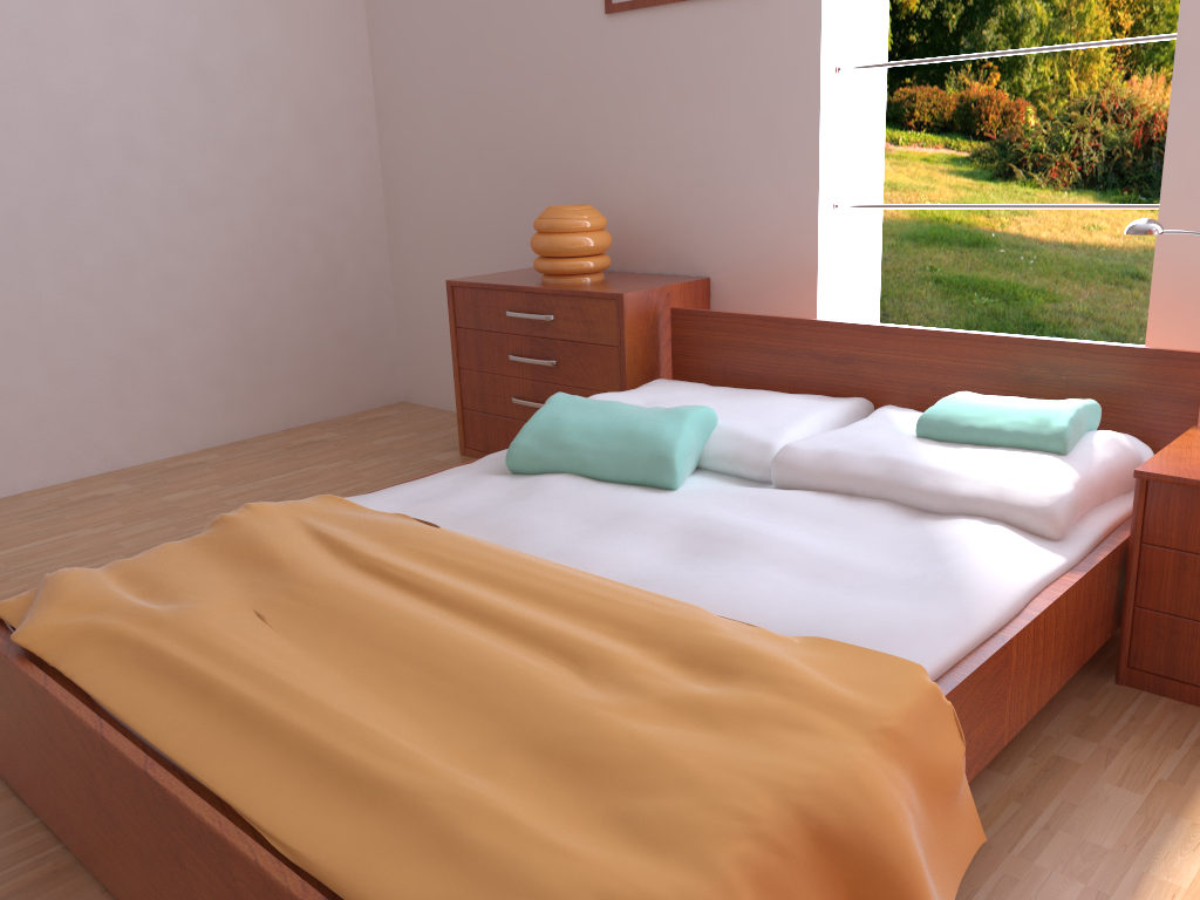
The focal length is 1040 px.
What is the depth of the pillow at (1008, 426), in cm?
222.6
